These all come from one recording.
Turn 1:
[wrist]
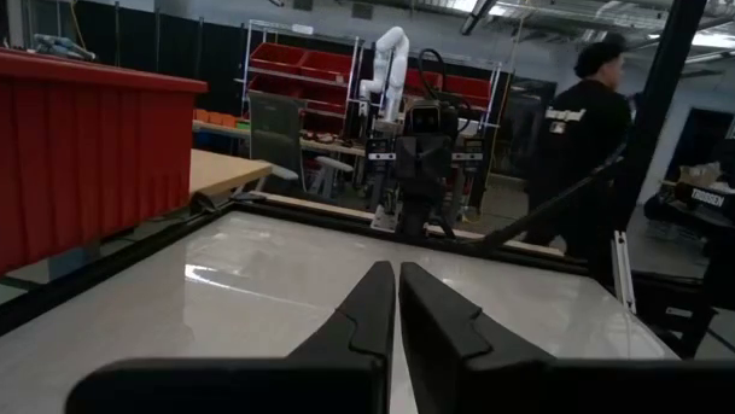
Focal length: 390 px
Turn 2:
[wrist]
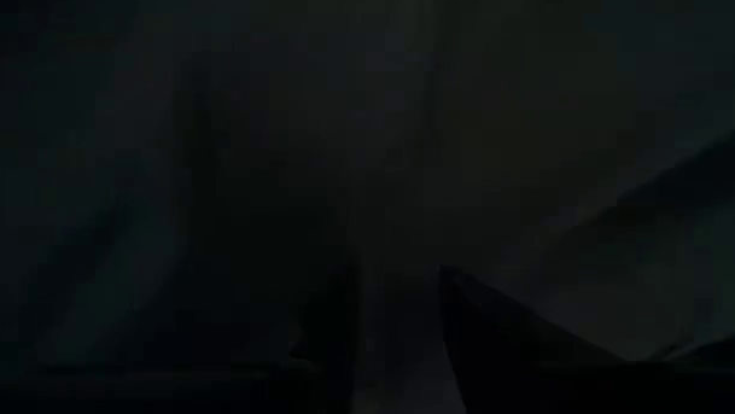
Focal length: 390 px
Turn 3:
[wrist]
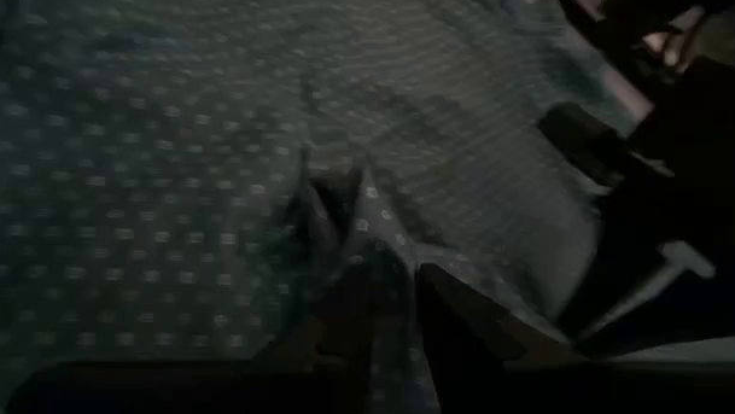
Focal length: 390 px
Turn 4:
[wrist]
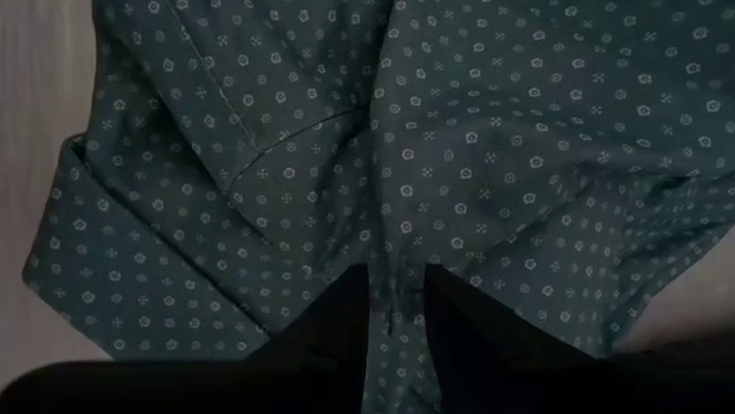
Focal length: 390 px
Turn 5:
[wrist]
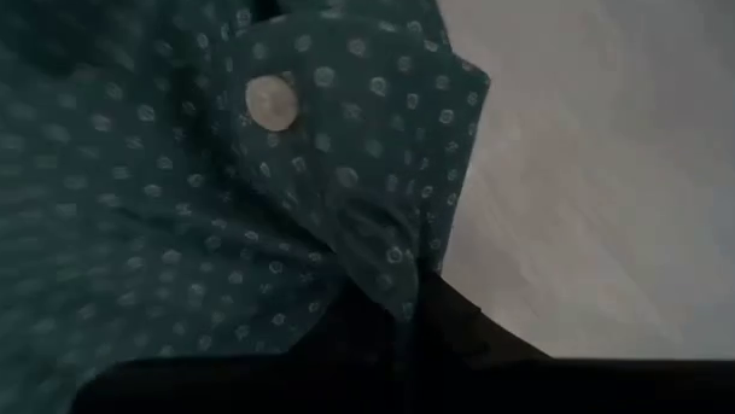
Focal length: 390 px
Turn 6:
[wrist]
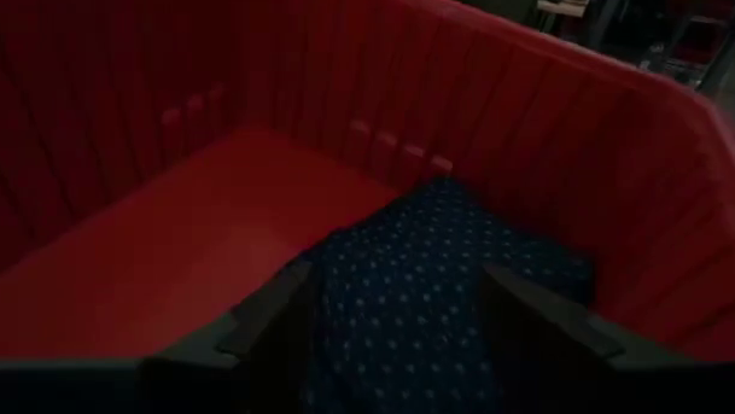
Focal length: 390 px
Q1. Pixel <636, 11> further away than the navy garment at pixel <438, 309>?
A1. yep

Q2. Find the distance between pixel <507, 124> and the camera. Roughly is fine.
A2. 13 in

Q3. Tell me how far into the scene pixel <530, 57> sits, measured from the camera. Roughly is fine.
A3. 12 in

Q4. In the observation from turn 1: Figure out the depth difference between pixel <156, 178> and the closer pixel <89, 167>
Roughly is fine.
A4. 5 in

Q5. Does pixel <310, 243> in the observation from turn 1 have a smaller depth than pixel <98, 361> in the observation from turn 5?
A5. nope

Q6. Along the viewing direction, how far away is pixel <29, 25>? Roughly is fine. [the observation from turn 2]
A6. 4 in

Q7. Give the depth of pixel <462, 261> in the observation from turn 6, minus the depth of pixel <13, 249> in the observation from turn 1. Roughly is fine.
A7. -3 in

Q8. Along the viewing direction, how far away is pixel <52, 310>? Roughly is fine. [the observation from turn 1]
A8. 15 in

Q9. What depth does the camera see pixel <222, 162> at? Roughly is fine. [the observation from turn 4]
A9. 5 in

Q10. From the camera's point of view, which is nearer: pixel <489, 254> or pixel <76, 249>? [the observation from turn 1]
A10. pixel <76, 249>

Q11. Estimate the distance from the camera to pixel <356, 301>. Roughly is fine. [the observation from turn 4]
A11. 3 in

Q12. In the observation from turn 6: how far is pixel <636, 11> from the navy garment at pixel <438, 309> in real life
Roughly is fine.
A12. 100 in

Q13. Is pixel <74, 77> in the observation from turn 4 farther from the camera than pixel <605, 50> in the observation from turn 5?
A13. nope

